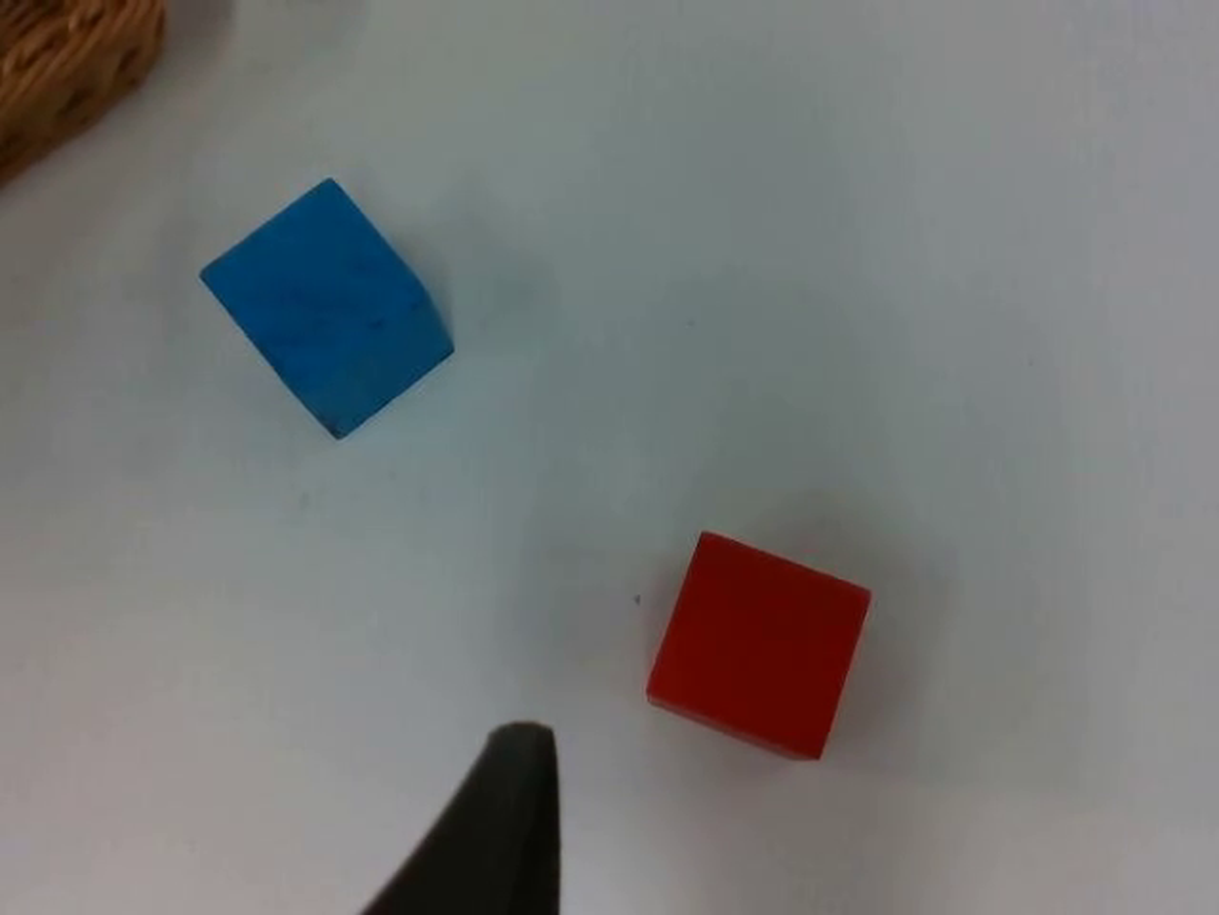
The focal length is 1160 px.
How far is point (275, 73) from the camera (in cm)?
41.6
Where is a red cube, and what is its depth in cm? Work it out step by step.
Position in the image: (760, 647)
Endpoints: (671, 614), (846, 679)
Size in the image = sqrt((846 - 671)**2 + (679 - 614)**2) = 187 px
True size ~ 4.9 cm
Distance from the camera = focal length * true size / size in the image = 1160 * 4.9 / 187 = 30.4 cm
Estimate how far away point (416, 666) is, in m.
0.361
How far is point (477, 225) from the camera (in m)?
0.398
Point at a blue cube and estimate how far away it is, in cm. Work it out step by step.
Position in the image: (328, 307)
Endpoints: (265, 223), (401, 393)
Size in the image = sqrt((401 - 265)**2 + (393 - 223)**2) = 218 px
True size ~ 6.6 cm
Distance from the camera = focal length * true size / size in the image = 1160 * 6.6 / 218 = 35.1 cm
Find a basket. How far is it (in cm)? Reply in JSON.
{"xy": [58, 65], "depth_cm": 35.1}
